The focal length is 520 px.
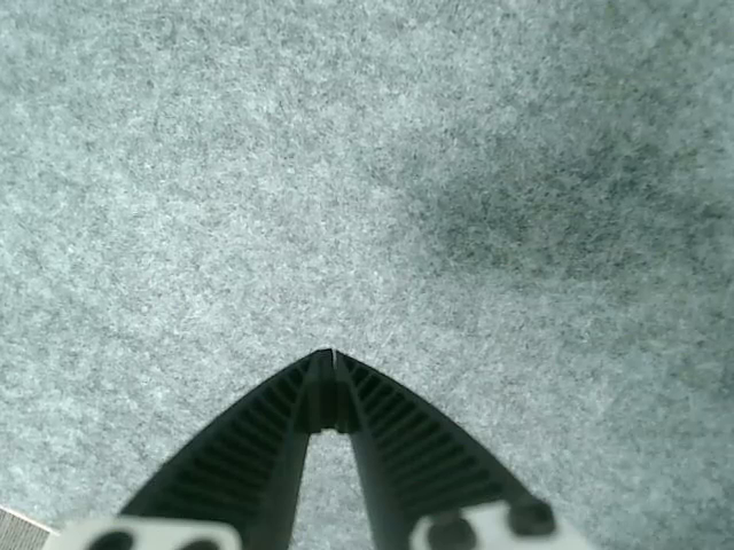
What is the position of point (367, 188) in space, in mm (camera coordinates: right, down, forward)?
(1, -30, 175)

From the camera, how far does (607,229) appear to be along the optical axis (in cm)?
17.5

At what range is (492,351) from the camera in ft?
0.62

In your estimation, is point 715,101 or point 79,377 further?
point 79,377

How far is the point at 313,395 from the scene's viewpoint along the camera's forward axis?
118mm

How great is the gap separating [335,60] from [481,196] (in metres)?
0.07

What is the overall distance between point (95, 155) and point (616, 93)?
6.77 inches

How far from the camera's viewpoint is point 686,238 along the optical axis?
0.574 feet

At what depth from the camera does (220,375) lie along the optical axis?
0.20 metres

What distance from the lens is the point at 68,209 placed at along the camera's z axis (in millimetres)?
182

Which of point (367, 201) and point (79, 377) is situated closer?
point (367, 201)

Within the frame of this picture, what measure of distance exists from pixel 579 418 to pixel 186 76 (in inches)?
7.22

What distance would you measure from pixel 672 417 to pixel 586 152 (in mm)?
104

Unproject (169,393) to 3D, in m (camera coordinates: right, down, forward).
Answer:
(-0.076, 0.045, 0.200)

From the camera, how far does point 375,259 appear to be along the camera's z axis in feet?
0.60

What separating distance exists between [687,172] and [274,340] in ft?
0.50

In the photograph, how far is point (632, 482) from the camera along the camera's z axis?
0.20 metres

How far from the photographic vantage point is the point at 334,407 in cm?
12.1

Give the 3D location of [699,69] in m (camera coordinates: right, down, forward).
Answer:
(0.103, -0.064, 0.160)

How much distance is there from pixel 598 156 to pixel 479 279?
5.5 cm

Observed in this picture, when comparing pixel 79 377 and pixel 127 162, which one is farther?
pixel 79 377
